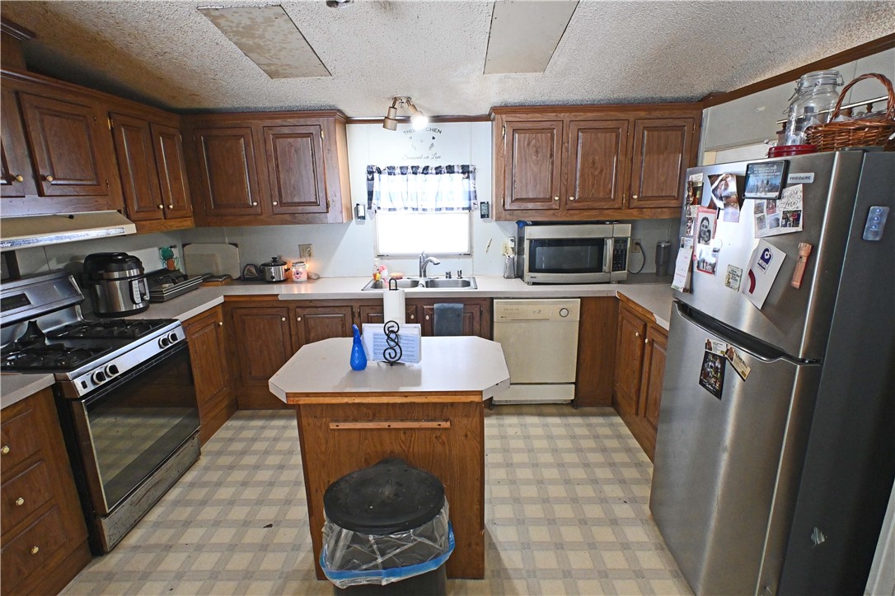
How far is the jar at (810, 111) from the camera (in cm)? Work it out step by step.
Endpoints: (823, 70), (797, 144)
True size: about 27.8 cm
Size in the image = sqrt((823 - 797)^2 + (144 - 70)^2) = 78 px
Focal length: about 450 px
Distance from the camera = focal length * true size / size in the image = 450 * 27.8 / 78 = 160.4 cm
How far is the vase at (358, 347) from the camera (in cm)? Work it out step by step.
Endpoints: (355, 324), (355, 371)
True size: about 19.3 cm
Size in the image = 371 - 324 = 47 px
Distance from the camera = focal length * true size / size in the image = 450 * 19.3 / 47 = 184.8 cm
